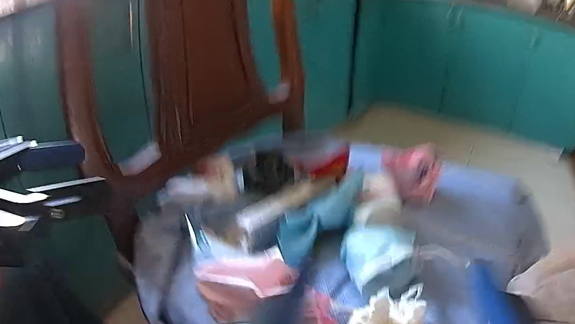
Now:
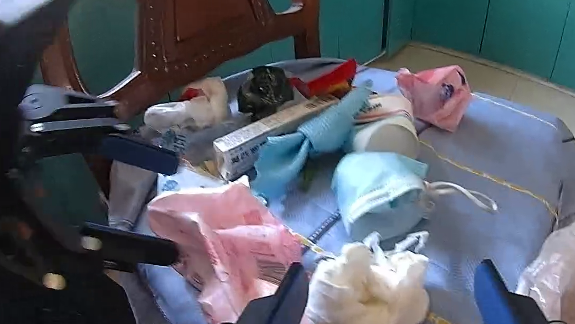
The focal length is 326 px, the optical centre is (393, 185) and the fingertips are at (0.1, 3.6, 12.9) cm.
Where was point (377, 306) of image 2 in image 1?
out of view
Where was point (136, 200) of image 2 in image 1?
[164, 265]
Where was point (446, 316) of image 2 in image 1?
out of view
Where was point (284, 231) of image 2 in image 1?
[316, 292]
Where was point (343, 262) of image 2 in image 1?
[373, 310]
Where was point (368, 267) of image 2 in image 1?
[387, 313]
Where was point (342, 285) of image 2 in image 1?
out of view
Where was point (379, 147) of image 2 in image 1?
[377, 223]
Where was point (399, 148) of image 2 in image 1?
[392, 222]
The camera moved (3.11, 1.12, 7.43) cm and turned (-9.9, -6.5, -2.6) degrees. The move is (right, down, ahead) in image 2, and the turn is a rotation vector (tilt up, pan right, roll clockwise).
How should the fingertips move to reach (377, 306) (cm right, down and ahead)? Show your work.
Same point in image 1: out of view, so can't triangulate
Depth by eye ≈ 16.4 cm
Right of the camera ≈ -0.9 cm
Down from the camera ≈ 6.4 cm
From the fingertips = (right, down, depth) - fingertips = (-0.9, 6.4, 16.4) - (0.1, 3.6, 12.9) = (-1.0, 2.8, 3.5) cm
Is that point where the fingertips would close? no
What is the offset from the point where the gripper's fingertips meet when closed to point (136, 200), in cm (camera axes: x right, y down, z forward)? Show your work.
Same point in image 1: (164, 265)
Lens distortion: too large to triangulate
Depth by eye ≈ 22.9 cm
Right of the camera ≈ -23.6 cm
Down from the camera ≈ 1.4 cm
From the fingertips = (right, down, depth) - fingertips = (-23.6, 1.4, 22.9) - (0.1, 3.6, 12.9) = (-23.7, -2.2, 10.0) cm
Is that point where the fingertips would close? no
